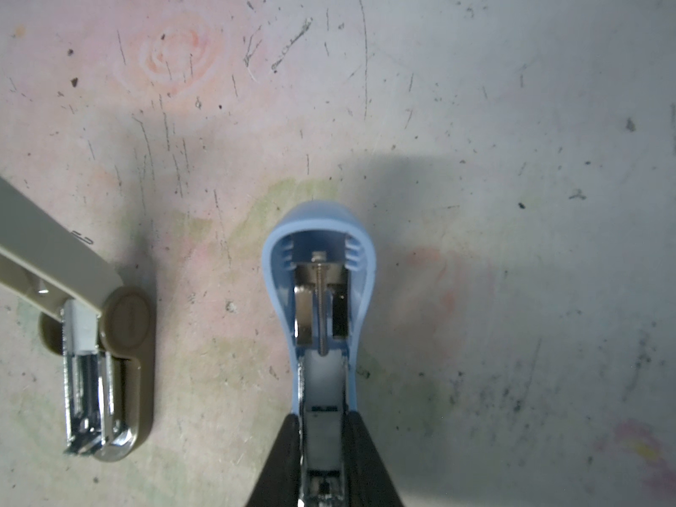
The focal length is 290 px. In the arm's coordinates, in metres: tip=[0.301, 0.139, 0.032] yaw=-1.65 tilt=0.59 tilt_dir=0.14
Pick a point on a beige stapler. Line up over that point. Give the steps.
Beige stapler: pixel (104, 404)
Spot straight below the gripper: (314, 428)
Error right in the image ≈ -0.081 m
Error up in the image ≈ 0.003 m
Image right, in the arm's axes = (cos(yaw), sin(yaw)) = (cos(-1.65), sin(-1.65)) = (-0.079, -0.997)
Image up, in the arm's axes = (-sin(yaw), cos(yaw)) = (0.997, -0.079)
Move = error right × image right + error up × image up = -0.081 × (-0.079, -0.997) + 0.003 × (0.997, -0.079) = (0.009, 0.081) m
Goal = tip + move = (0.301, 0.139) + (0.009, 0.081) = (0.310, 0.220) m
Distance to move = √(0.009² + 0.081²) = 0.081 m
Lined up already (within 0.02 m)? 0.081 ≥ 0.02, so no
